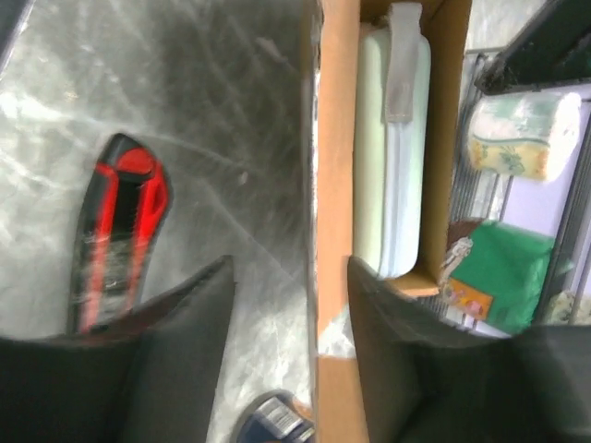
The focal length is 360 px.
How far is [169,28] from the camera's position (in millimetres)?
192

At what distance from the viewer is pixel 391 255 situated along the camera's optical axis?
0.849 ft

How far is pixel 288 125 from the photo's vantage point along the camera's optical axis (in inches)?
10.41

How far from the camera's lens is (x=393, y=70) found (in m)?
0.217

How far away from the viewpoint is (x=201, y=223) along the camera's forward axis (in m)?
0.230

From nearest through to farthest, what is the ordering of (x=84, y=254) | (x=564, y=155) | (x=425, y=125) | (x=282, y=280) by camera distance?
1. (x=84, y=254)
2. (x=425, y=125)
3. (x=282, y=280)
4. (x=564, y=155)

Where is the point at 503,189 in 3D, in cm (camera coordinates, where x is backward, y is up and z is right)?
(-63.4, 5.2, 35.4)

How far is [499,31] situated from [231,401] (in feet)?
1.828

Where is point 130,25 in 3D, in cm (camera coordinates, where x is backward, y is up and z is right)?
(-17.9, 9.7, -8.6)

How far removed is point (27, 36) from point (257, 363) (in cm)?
25.2

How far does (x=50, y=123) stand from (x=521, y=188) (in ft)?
2.324

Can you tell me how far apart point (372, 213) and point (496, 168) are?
29.2cm

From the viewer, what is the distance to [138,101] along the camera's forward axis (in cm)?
18.9

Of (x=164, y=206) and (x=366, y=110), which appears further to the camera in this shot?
(x=366, y=110)

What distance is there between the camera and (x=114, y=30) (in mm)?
174

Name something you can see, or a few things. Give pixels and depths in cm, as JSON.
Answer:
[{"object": "red-and-black utility knife", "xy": [116, 236], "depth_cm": 18.0}]

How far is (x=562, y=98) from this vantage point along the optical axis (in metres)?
0.391

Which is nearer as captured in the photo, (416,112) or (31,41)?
(31,41)
